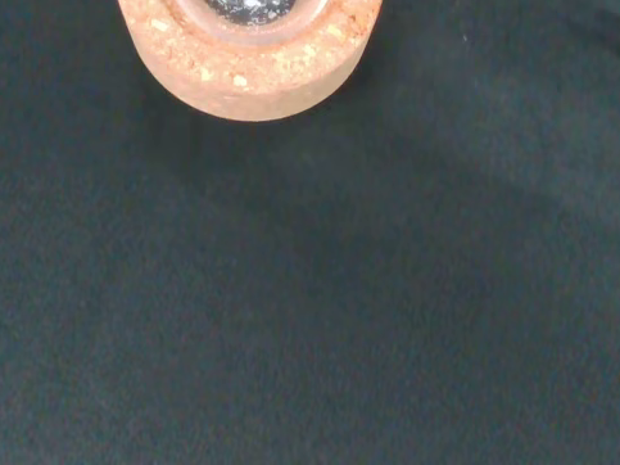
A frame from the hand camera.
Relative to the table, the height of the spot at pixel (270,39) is 27 mm.
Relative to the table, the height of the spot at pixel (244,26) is 28 mm.
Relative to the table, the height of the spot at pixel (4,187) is 0 mm.
